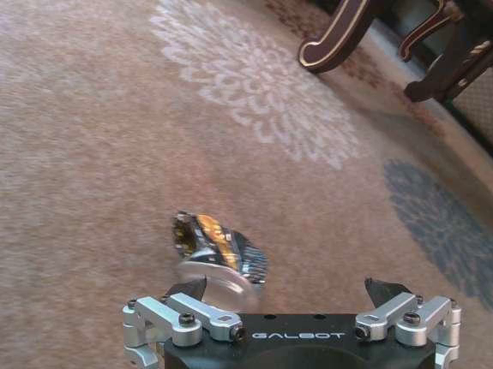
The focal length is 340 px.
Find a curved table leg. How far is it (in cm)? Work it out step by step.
Pixel: (339, 44)
Opposite edges: (331, 22), (357, 45)
Apparent span = sqrt((357 - 331)^2 + (45 - 22)^2) = 35 px
Physical span: about 7.8 cm
Distance = focal length * physical span / apparent span = 340 * 7.8 / 35 = 75.8 cm
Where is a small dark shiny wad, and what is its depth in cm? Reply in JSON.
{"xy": [219, 248], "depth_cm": 25.6}
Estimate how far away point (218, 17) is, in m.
0.68
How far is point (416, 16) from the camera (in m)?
2.48
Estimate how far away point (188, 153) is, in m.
0.37
